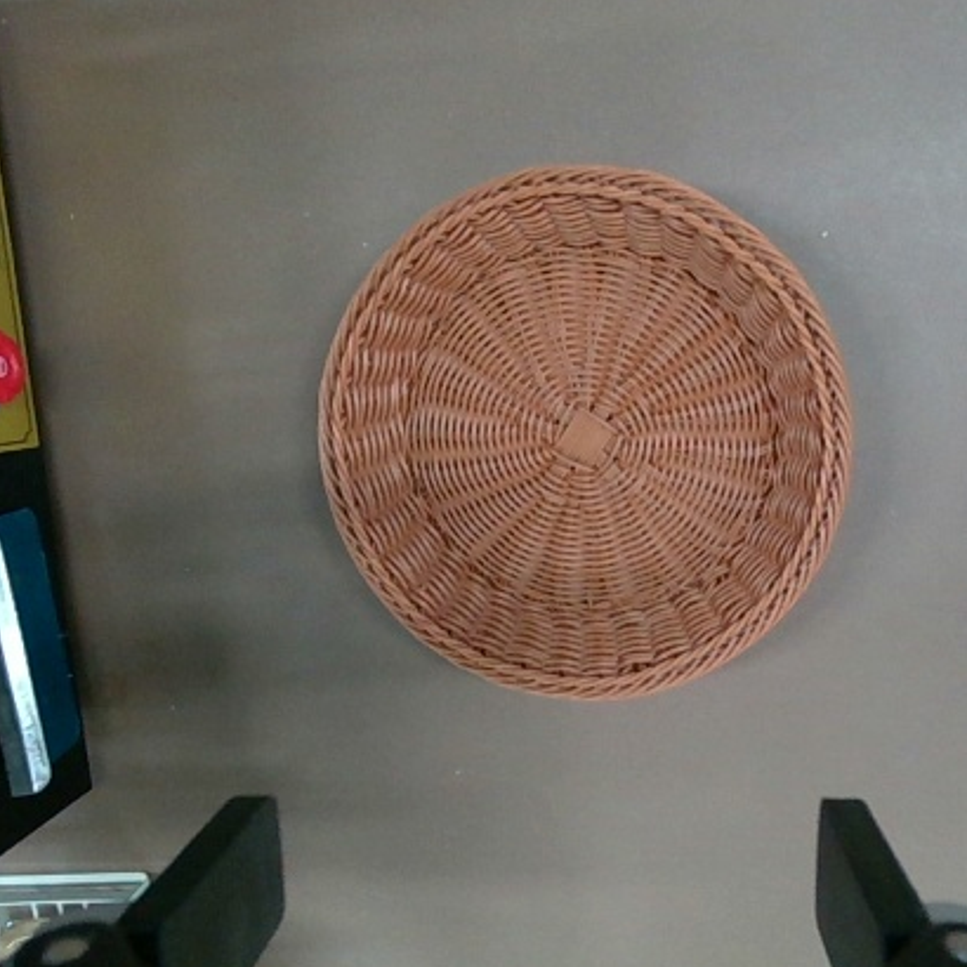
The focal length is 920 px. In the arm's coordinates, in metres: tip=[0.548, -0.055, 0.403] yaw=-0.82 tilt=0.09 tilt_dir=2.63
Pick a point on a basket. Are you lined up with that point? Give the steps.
Basket: pixel (583, 395)
Where the gripper would land: (658, 482)
Error right in the picture ~ -0.043 m
Error up in the picture ~ 0.052 m
Picture right, in the arm's axes = (cos(yaw), sin(yaw)) = (cos(-0.82), sin(-0.82)) = (0.682, -0.731)
Picture up, in the arm's axes = (-sin(yaw), cos(yaw)) = (0.731, 0.682)
Move = error right * picture right + error up * picture up = -0.043 * (0.682, -0.731) + 0.052 * (0.731, 0.682) = (0.009, 0.067) m
Goal = tip + move = (0.548, -0.055) + (0.009, 0.067) = (0.557, 0.012) m
Distance to move = sqrt(0.009**2 + 0.067**2) = 0.068 m
Lined up (within 0.02 m)? 0.068 >= 0.02, so no
